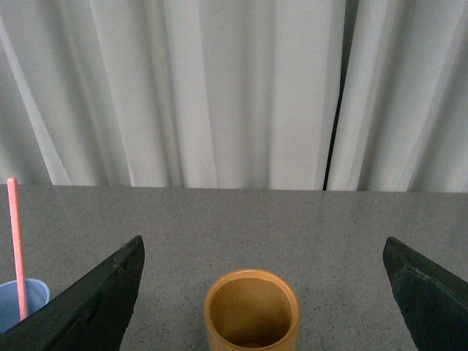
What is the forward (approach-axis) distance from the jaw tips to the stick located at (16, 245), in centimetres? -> 14
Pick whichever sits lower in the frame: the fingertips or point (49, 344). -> point (49, 344)
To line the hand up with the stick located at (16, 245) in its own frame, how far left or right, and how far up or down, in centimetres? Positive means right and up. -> (-23, -13)
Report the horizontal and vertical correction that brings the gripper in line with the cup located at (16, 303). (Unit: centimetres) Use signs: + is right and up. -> (-24, -20)
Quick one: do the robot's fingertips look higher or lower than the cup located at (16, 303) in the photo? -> higher
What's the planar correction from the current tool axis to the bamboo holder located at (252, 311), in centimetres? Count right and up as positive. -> (1, -20)
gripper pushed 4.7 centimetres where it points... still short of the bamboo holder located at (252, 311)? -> yes
